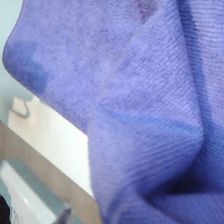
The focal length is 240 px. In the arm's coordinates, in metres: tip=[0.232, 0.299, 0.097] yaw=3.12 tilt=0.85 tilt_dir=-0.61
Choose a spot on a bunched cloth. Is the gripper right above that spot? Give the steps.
Bunched cloth: pixel (174, 122)
Spot straight below the gripper: (127, 202)
Offset right in the picture ≈ 0.002 m
Offset up in the picture ≈ 0.032 m
Picture right, in the arm's axes = (cos(yaw), sin(yaw)) = (cos(3.12), sin(3.12)) = (-1.000, 0.022)
Picture up, in the arm's axes = (-sin(yaw), cos(yaw)) = (-0.022, -1.000)
Move = offset right × picture right + offset up × picture up = 0.002 × (-1.000, 0.022) + 0.032 × (-0.022, -1.000) = (-0.003, -0.032) m
Goal = tip + move = (0.232, 0.299) + (-0.003, -0.032) = (0.229, 0.267) m
Length of the move = √((-0.003)² + (-0.032)²) = 0.032 m
Lined up (within 0.02 m)? 0.032 ≥ 0.02, so no
